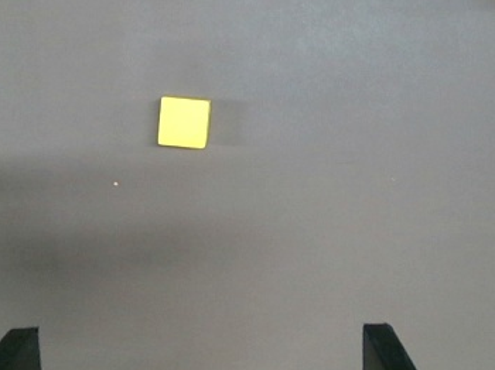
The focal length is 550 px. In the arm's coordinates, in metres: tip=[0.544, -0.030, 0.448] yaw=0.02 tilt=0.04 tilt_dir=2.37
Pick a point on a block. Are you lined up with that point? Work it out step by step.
Block: at (185, 120)
Where the gripper would land: (237, 155)
Offset right in the image ≈ -0.049 m
Offset up in the image ≈ 0.043 m
Image right, in the arm's axes = (cos(yaw), sin(yaw)) = (cos(0.02), sin(0.02)) = (1.000, 0.020)
Image up, in the arm's axes = (-sin(yaw), cos(yaw)) = (-0.020, 1.000)
Move = offset right · image right + offset up · image up = -0.049 · (1.000, 0.020) + 0.043 · (-0.020, 1.000) = (-0.050, 0.042) m
New position = tip + move = (0.544, -0.030) + (-0.050, 0.042) = (0.494, 0.012) m
Distance to move = √((-0.050)² + 0.042²) = 0.065 m
Lined up (within 0.02 m)? 0.065 ≥ 0.02, so no
